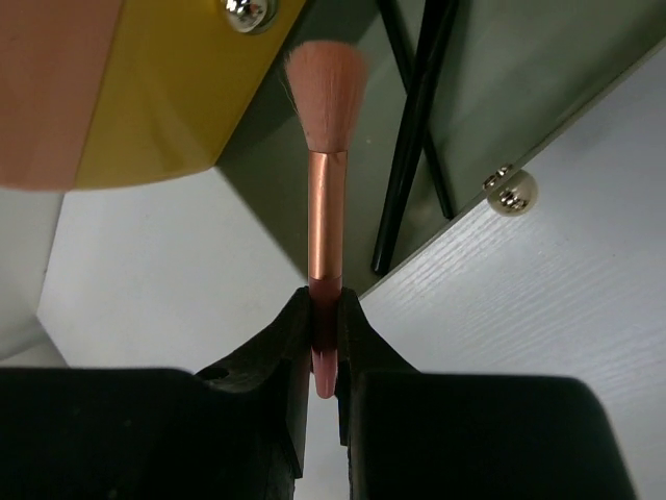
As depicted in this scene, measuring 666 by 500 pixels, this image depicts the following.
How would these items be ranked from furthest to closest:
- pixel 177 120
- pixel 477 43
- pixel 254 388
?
pixel 477 43 > pixel 177 120 > pixel 254 388

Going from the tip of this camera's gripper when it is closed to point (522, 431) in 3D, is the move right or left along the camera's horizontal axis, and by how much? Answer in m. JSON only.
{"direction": "right", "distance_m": 0.020}

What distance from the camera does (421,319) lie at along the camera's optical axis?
30.6cm

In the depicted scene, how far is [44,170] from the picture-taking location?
15.9 cm

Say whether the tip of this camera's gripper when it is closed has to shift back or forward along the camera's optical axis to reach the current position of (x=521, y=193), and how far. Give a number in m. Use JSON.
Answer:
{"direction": "forward", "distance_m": 0.039}

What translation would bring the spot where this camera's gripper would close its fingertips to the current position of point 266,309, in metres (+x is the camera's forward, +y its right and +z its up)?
(0.249, -0.068, -0.042)

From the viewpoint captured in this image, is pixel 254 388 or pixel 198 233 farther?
pixel 198 233

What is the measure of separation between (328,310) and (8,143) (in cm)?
12.7

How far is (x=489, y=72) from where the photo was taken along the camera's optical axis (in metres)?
0.22

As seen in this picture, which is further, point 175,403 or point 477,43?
point 477,43

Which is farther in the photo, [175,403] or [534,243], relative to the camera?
[534,243]

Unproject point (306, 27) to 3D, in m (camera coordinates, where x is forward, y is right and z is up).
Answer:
(0.257, -0.023, 0.139)

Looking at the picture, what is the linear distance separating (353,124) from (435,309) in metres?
0.21

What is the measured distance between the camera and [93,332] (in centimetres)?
64.9

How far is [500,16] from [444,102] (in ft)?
0.16

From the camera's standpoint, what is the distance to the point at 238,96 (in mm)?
199

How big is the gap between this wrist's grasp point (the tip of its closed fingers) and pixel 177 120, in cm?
10.9

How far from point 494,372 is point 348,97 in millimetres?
243

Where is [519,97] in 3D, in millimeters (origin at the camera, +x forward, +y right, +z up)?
(217, 95, 80)

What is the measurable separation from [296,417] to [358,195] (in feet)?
0.59

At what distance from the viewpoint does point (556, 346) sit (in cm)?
25.8

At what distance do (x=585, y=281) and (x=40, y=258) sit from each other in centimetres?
75.4

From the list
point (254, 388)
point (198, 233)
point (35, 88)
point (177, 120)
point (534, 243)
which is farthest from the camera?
point (198, 233)

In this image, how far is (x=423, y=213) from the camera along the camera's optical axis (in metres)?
0.24

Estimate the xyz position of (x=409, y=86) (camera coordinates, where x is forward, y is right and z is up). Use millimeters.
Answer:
(231, 38, 91)

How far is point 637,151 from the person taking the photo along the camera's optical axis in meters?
0.21

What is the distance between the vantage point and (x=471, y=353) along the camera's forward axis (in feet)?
0.95
